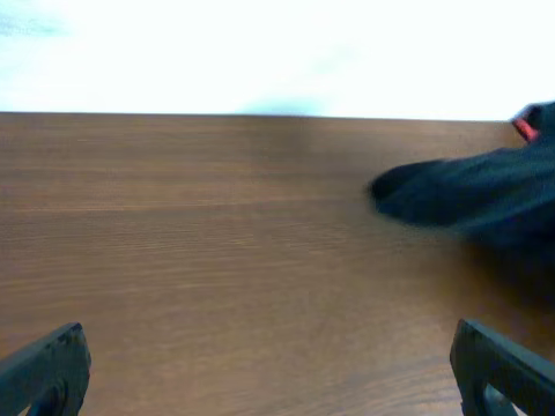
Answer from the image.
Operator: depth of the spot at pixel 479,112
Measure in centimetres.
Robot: 68.0
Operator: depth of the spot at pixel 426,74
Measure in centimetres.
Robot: 55.7
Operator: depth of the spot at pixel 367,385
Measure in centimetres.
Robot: 41.4
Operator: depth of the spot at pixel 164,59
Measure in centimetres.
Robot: 44.2
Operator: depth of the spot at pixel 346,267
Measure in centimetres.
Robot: 47.9
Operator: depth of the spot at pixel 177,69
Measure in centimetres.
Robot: 46.0
